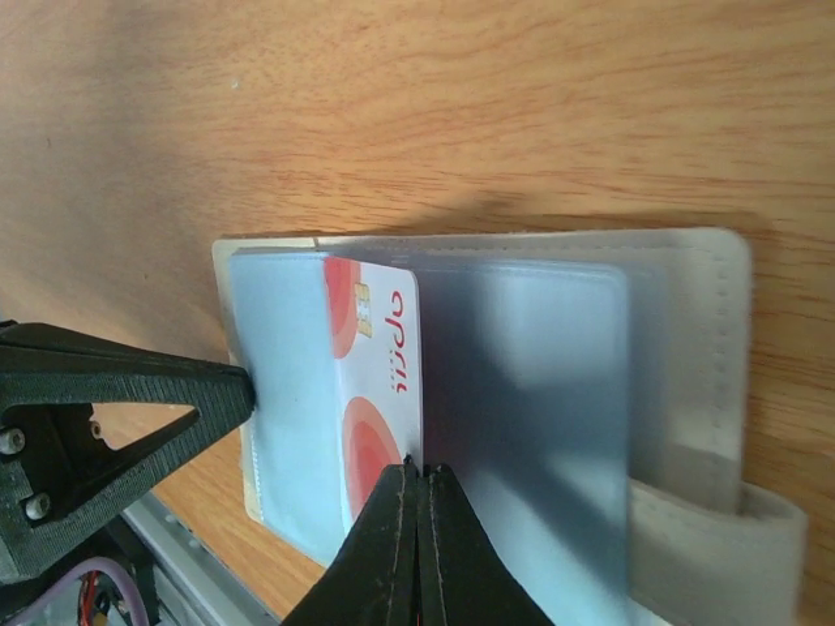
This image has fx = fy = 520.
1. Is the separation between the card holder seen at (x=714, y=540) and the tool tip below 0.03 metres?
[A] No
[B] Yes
A
